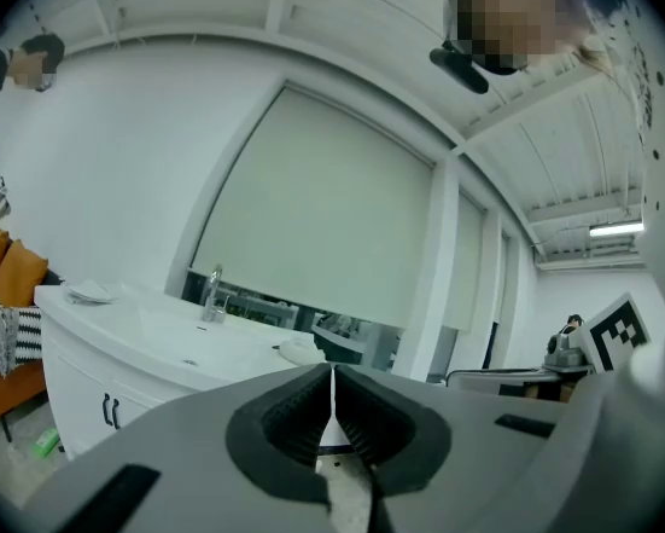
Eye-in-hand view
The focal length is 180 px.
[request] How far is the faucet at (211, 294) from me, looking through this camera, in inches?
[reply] Approx. 27 inches.
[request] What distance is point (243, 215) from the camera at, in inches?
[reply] Approx. 39 inches.
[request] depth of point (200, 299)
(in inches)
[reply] Approx. 45 inches.
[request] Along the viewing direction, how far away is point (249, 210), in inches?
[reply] Approx. 39 inches.
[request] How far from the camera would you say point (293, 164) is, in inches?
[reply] Approx. 44 inches.
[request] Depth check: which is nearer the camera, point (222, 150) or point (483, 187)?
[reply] Point (222, 150).
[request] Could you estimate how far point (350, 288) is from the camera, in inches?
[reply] Approx. 47 inches.
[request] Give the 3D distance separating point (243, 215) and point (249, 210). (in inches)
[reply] Approx. 2 inches.
